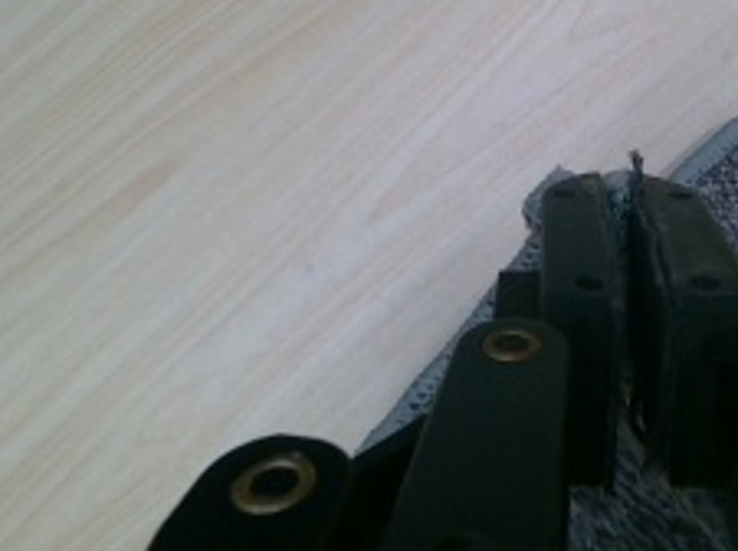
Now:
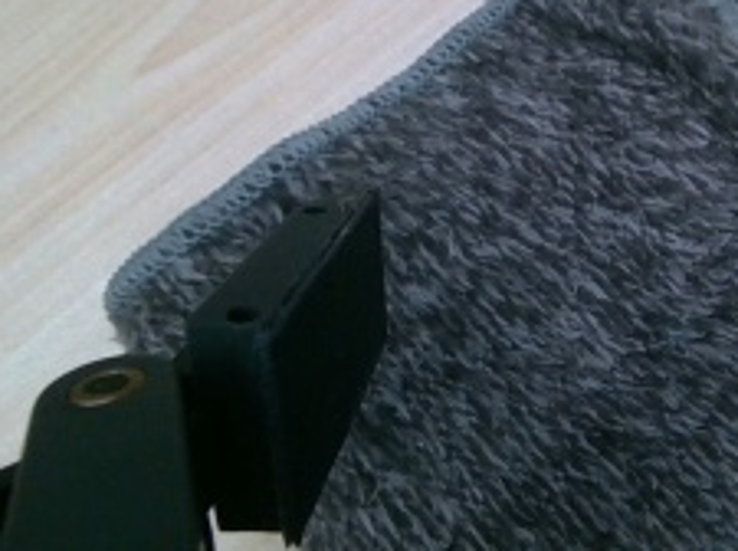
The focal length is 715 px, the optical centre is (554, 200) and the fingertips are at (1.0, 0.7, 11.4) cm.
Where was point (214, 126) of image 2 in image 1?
[435, 267]
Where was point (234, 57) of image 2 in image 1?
[447, 205]
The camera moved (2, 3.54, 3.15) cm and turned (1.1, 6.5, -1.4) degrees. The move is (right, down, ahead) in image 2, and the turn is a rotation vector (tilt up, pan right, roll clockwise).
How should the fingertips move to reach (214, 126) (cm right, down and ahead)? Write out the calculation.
In image 1: (435, 267)
Lens distortion: small
With the camera's turn undone = (435, 267) rotated by (-1.1, -6.5, 1.4) degrees = (348, 279)
Parallax in y = 279 - 126 = 153 px
Pixels from centre = 279 - 200 = 79 px
Depth = (focal length * move down - pixels from centre * move ahead) / parallax = (715 * 3.54 - 79 * 3.15) / 153 = (2531.1 - 248.85) / 153 = 2282.25 / 153 = 14.9 cm
Right of the camera = (x - centre x) * depth / focal length = (214 - 554) * 14.9 / 715 = -7.1 cm
Down from the camera = (y - centre y) * depth / focal length = (126 - 200) * 14.9 / 715 = -1.5 cm
From the fingertips = (right, down, depth) - fingertips = (-7.1, -1.5, 14.9) - (1.0, 0.7, 11.4) = (-8.1, -2.2, 3.5) cm
Between the fingers? no
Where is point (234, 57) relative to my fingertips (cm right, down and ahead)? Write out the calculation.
In image 1: (447, 205)
Lens distortion: small
With the camera's turn undone = (447, 205) rotated by (-1.1, -6.5, 1.4) degrees = (362, 215)
Parallax in y = 215 - 57 = 158 px
Pixels from centre = 215 - 200 = 15 px
Depth = (focal length * move down - pixels from centre * move ahead) / parallax = (715 * 3.54 - 15 * 3.15) / 158 = (2531.1 - 47.25) / 158 = 2483.85 / 158 = 15.7 cm
Right of the camera = (x - centre x) * depth / focal length = (234 - 554) * 15.7 / 715 = -7.0 cm
Down from the camera = (y - centre y) * depth / focal length = (57 - 200) * 15.7 / 715 = -3.1 cm
From the fingertips = (right, down, depth) - fingertips = (-7.0, -3.1, 15.7) - (1.0, 0.7, 11.4) = (-8.0, -3.8, 4.3) cm
Between the fingers? no
